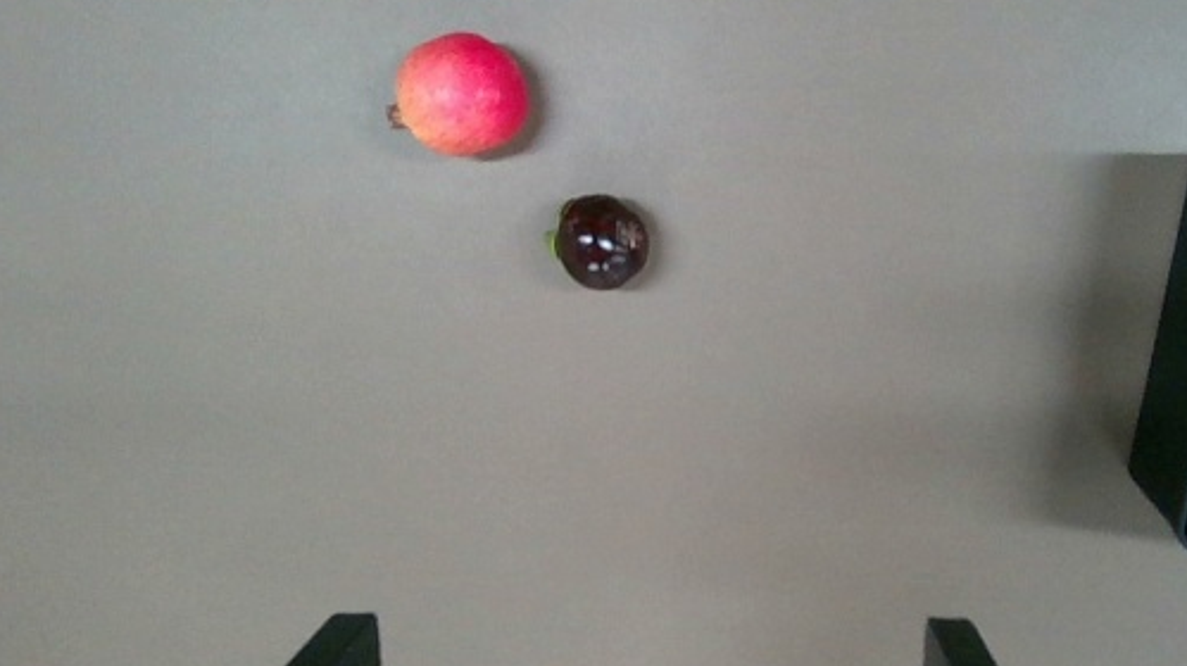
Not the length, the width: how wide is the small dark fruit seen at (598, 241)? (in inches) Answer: roughly 2.4 in
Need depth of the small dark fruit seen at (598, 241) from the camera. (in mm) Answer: roughly 572 mm
